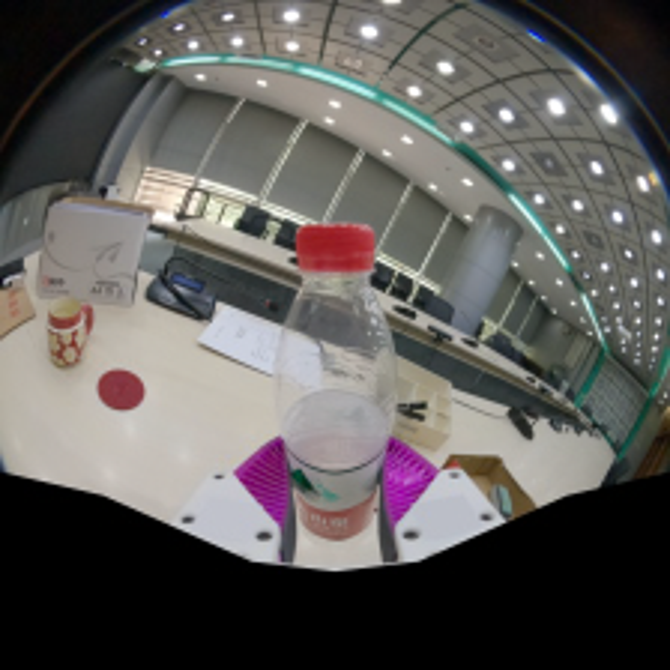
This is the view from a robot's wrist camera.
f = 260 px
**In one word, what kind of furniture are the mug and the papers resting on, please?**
Table

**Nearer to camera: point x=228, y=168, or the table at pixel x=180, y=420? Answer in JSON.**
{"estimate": "table at pixel x=180, y=420"}

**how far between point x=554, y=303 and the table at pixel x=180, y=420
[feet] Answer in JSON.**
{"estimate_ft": 31.4}

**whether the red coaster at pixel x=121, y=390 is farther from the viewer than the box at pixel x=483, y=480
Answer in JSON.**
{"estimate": false}

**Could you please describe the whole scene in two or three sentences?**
A gripper with purple ribbed fingers is at a clear plastic bottle with a red cap, above a pale table. On the table there are also a red and cream patterned mug, a flat red disc, some white paper, a black device and a few boxes. Behind it is a large room with long desks, dark chairs, grey window blinds and many ceiling lights.

